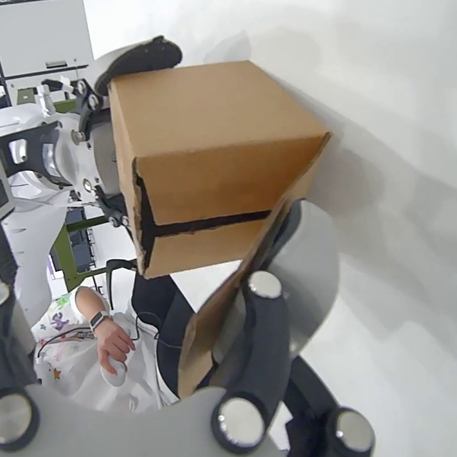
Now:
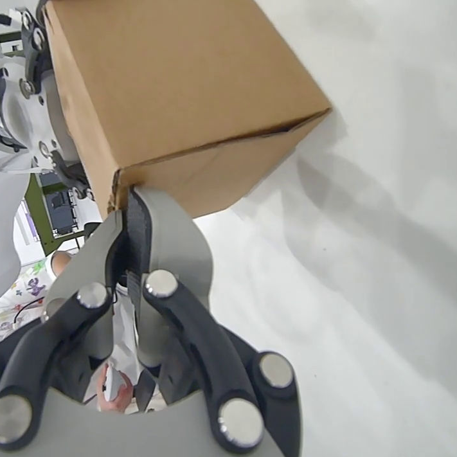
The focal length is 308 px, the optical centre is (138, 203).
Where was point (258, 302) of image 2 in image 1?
hidden
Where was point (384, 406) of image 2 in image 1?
[385, 399]
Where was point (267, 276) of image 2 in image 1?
hidden
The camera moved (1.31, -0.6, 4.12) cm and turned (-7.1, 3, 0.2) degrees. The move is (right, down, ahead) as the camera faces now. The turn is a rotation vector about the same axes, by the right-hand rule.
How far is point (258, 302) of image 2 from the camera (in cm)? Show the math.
In image 1: hidden, so can't triangulate
Depth by eye ≈ 19.9 cm
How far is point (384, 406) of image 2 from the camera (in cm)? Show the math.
In image 1: (385, 399)
Lens distortion: too large to triangulate
Depth by eye ≈ 11.9 cm
